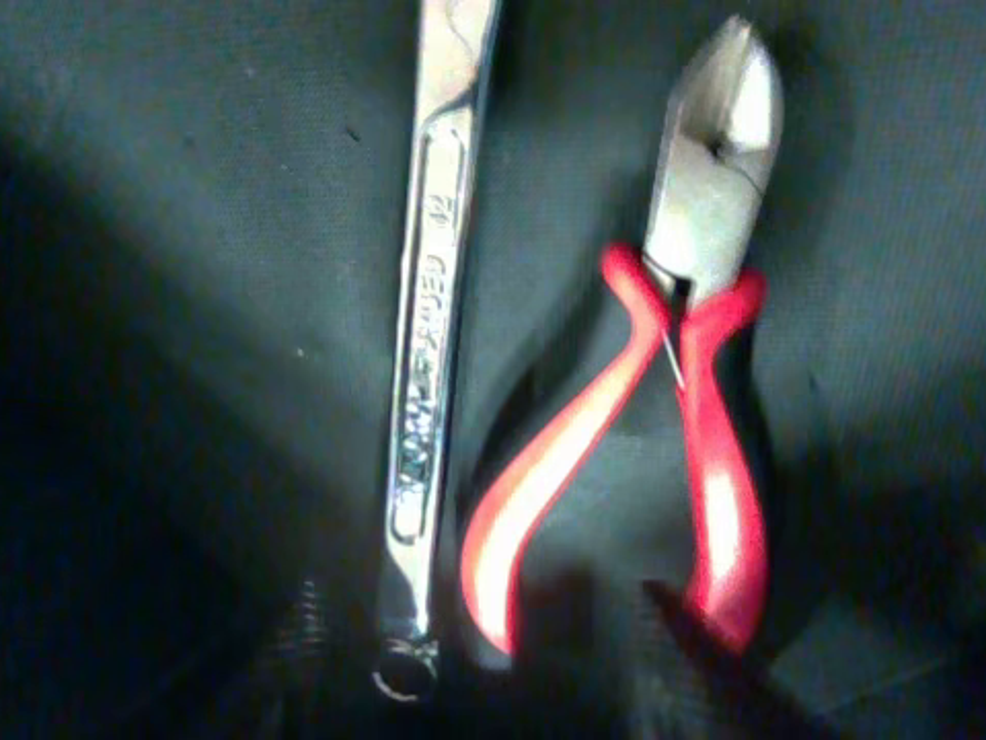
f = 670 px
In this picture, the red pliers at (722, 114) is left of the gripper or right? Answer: right
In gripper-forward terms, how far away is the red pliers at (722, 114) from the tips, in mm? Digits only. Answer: 16
